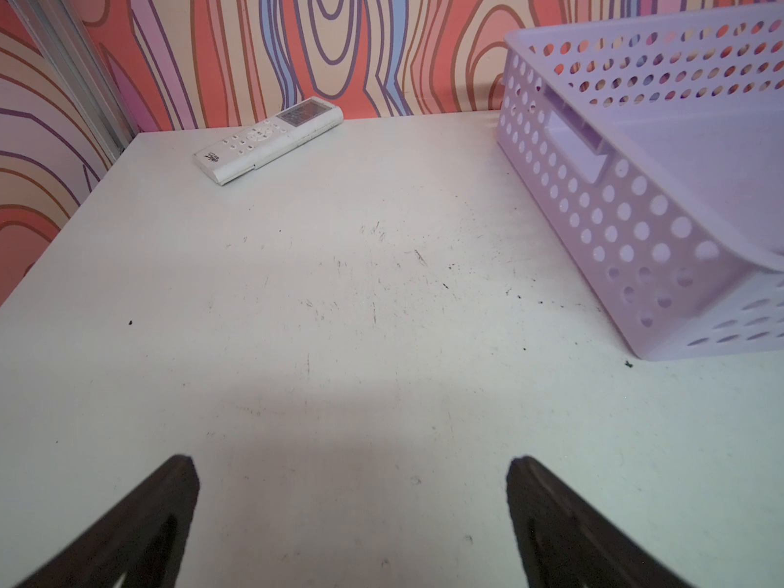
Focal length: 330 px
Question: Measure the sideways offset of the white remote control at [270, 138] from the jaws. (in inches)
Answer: 3 in to the left or so.

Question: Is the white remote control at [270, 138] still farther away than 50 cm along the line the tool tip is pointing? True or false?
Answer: False

